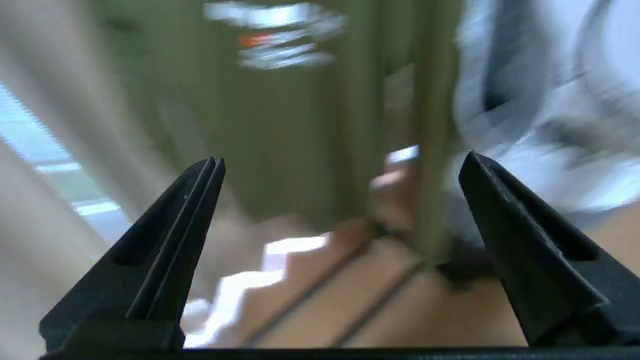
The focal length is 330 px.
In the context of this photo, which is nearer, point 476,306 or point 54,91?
point 54,91

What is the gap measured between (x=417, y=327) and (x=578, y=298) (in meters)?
0.838

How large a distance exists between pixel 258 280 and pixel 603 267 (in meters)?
0.945

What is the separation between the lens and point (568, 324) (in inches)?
3.73

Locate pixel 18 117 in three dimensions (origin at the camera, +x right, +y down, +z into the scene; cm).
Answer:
(-38.8, -8.0, 42.3)

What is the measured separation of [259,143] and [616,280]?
0.435 meters

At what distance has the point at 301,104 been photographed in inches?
16.58

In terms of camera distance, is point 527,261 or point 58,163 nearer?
point 527,261

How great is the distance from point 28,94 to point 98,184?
16.4 centimetres

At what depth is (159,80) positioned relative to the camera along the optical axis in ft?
1.372

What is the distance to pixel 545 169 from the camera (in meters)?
0.597

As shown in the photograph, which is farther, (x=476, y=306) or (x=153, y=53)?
(x=476, y=306)

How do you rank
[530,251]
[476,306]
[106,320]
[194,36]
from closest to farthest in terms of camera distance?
[106,320]
[530,251]
[194,36]
[476,306]

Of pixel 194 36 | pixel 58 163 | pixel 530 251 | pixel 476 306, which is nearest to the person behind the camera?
pixel 530 251

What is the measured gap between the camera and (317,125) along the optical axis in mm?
444

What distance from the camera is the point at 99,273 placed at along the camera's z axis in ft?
0.309

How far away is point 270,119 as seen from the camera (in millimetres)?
447

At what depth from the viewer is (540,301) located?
104mm

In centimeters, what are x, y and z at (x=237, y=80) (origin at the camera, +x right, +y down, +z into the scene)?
(-9.9, -12.3, 40.8)

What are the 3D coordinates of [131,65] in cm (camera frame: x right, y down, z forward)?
(-23.1, -14.2, 40.6)

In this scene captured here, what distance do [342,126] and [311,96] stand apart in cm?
6.0

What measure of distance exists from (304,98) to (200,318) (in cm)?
73.5

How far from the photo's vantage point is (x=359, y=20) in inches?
13.25
